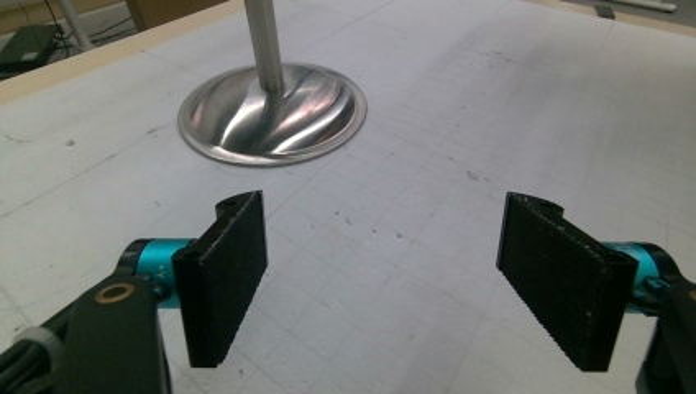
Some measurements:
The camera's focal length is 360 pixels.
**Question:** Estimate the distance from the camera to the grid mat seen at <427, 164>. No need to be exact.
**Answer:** approximately 25 centimeters

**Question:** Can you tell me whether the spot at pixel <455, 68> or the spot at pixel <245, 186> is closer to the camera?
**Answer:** the spot at pixel <245, 186>

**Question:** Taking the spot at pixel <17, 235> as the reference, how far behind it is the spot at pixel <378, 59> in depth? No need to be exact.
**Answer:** approximately 16 centimeters

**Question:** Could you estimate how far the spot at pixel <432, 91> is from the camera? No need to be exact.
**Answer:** approximately 32 centimeters

